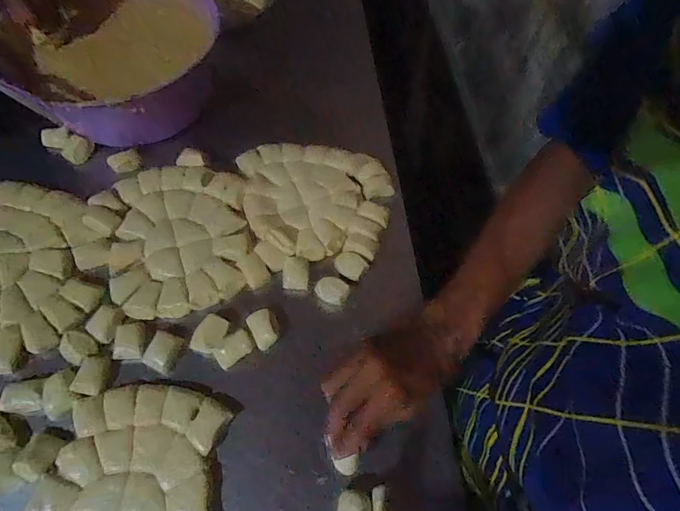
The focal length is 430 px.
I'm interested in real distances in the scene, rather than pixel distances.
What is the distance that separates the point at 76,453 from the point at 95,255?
0.727 feet

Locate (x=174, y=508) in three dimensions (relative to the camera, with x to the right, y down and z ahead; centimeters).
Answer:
(-15.0, 22.9, 38.5)

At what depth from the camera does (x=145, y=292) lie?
0.491m

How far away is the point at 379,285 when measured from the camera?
53.4 cm

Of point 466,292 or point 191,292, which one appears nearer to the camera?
point 466,292

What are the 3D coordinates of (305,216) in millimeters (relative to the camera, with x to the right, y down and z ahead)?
(-43, -49, 540)

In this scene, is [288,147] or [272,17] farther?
[272,17]

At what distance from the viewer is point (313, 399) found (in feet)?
1.489

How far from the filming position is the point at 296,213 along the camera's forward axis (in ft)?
1.786

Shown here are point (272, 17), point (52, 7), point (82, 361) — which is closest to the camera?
point (82, 361)

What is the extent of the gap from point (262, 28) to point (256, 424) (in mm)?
587

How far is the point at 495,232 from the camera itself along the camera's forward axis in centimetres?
41.3

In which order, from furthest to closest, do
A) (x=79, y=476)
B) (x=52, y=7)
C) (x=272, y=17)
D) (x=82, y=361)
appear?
(x=272, y=17) > (x=52, y=7) > (x=82, y=361) > (x=79, y=476)

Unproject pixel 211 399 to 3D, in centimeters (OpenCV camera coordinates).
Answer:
(-13.3, 14.8, 43.9)

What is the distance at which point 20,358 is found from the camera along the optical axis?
453mm

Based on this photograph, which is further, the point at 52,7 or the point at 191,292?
the point at 52,7

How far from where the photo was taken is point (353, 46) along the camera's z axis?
789 mm

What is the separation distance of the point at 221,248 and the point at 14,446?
27.9cm

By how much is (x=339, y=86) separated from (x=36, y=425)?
71.9 centimetres

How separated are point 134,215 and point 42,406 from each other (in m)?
0.232

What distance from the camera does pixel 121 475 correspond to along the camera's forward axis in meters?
0.396

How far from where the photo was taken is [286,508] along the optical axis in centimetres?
39.8

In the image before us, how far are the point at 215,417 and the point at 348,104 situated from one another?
0.680 metres
